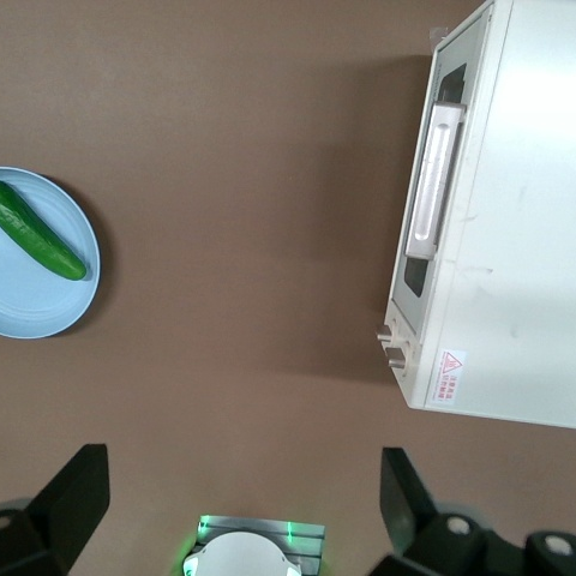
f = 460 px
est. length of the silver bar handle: 13.1 cm
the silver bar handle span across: 2.4 cm
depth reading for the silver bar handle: 38.4 cm
